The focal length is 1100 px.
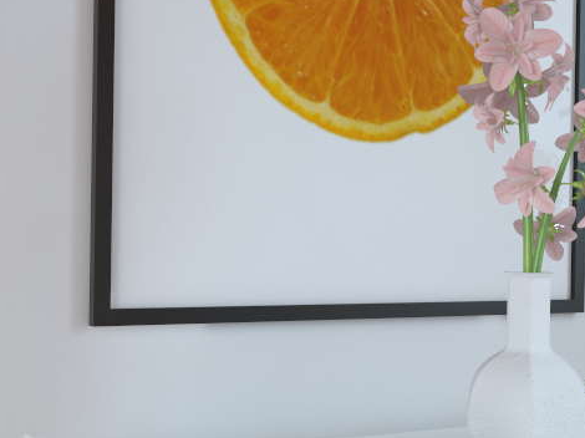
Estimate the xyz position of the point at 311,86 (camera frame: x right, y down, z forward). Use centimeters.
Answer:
(3, -18, 150)

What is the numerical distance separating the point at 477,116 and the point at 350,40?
35 centimetres

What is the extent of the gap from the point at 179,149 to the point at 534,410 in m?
0.56

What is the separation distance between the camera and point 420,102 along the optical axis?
62.4 inches

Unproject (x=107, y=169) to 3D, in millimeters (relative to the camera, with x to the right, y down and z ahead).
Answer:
(-223, -59, 1357)

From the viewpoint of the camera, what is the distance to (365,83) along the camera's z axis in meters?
1.54

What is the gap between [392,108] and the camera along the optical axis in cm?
156

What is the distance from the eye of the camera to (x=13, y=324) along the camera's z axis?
51.9 inches

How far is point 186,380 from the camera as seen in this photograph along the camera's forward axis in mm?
1422

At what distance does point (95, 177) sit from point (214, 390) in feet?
1.04

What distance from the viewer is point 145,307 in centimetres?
139

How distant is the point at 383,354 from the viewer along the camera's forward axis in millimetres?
1566

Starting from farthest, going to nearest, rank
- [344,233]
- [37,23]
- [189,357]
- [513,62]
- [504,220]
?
1. [504,220]
2. [344,233]
3. [189,357]
4. [37,23]
5. [513,62]

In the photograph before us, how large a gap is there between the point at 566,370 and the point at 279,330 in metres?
0.45

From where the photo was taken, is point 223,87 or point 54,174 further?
point 223,87

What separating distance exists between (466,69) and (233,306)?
0.51 meters

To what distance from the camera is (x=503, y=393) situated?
3.76 feet

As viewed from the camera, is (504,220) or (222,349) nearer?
(222,349)

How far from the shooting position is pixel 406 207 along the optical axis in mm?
1573

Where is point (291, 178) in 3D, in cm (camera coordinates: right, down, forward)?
(0, -5, 149)

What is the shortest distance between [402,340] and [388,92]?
0.36 m

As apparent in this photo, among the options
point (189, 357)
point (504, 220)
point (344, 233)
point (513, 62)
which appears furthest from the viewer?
point (504, 220)

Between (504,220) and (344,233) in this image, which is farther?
(504,220)
